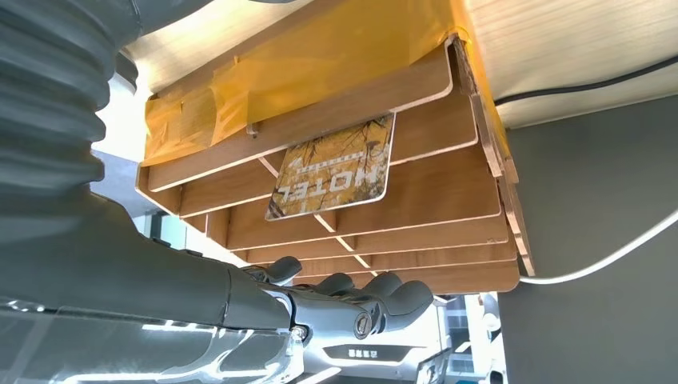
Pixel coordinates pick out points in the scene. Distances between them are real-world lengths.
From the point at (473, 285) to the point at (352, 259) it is 8.6 cm.
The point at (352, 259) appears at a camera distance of 25.8 cm.
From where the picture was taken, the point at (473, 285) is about 23.7 cm away.
